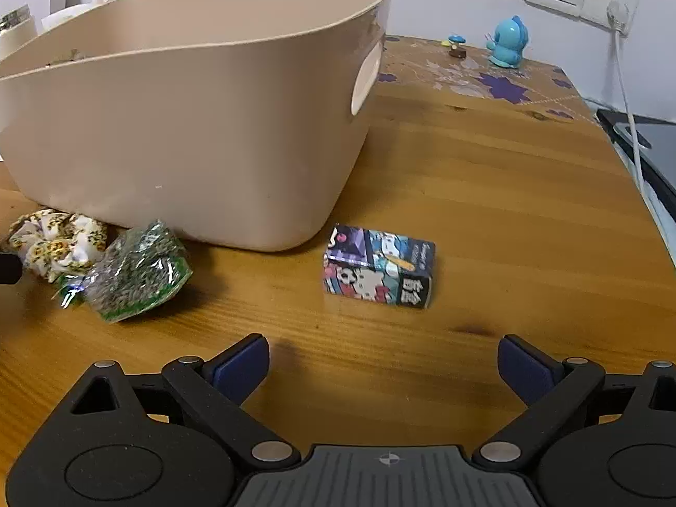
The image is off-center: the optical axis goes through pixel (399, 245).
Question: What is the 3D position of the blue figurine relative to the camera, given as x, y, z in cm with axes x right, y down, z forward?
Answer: 14.8, -26.3, 42.3

